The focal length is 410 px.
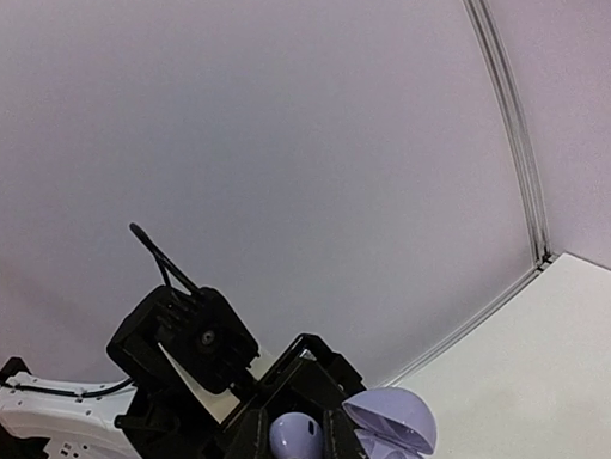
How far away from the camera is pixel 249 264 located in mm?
591

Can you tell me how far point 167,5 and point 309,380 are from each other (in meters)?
0.490

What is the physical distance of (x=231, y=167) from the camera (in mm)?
547

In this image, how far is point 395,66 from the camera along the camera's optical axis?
23.18 inches

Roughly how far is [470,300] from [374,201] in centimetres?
31.6

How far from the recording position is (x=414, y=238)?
67.7 cm

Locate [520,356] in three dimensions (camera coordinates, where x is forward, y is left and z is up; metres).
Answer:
(0.586, -0.354, -0.210)

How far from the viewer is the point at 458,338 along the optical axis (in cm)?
72.4

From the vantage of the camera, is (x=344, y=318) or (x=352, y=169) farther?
(x=344, y=318)

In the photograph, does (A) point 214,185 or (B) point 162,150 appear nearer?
(B) point 162,150

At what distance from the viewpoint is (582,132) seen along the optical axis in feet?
1.817

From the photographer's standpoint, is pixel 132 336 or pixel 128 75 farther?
pixel 128 75

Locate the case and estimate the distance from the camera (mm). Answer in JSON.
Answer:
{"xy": [398, 448], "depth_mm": 134}

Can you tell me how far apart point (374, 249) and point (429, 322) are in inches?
8.15

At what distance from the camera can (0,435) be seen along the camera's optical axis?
31.9 cm

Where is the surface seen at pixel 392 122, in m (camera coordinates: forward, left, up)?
(0.611, -0.137, 0.166)

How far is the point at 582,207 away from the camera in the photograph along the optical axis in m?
0.635

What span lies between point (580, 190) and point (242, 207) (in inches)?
23.26
